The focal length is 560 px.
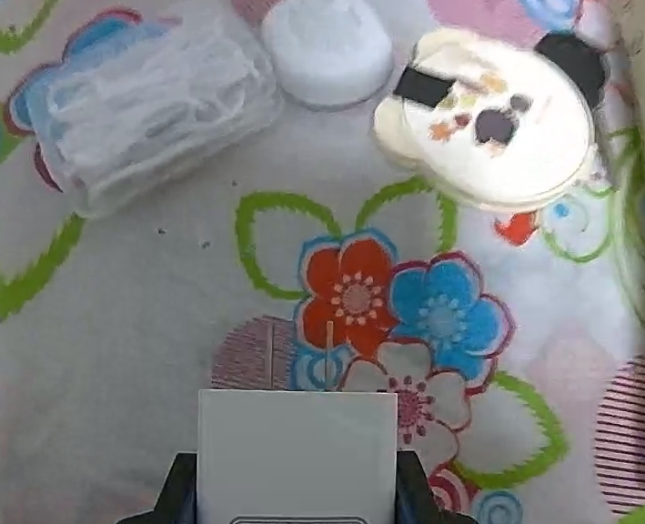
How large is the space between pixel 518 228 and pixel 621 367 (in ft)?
0.193

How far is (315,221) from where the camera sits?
7.44 inches

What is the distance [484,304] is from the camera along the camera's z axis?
17.6 centimetres

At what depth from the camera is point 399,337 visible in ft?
0.568

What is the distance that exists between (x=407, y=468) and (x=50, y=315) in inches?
5.44

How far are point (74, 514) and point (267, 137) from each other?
0.485 feet

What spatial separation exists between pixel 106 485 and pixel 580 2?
0.281m

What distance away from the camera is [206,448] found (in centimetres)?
9.9

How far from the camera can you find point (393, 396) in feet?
0.341

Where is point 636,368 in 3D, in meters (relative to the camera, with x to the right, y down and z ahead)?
(0.106, 0.033, 0.166)

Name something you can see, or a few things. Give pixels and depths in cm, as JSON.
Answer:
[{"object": "small white box", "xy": [297, 502], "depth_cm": 9.7}]

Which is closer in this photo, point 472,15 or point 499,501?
point 499,501

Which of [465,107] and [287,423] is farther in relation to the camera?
[465,107]

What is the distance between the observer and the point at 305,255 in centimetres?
18.4

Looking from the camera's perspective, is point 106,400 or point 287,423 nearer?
point 287,423

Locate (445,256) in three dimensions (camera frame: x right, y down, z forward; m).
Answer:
(0.040, -0.002, 0.182)

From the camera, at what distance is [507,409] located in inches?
6.42

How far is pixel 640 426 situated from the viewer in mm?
158
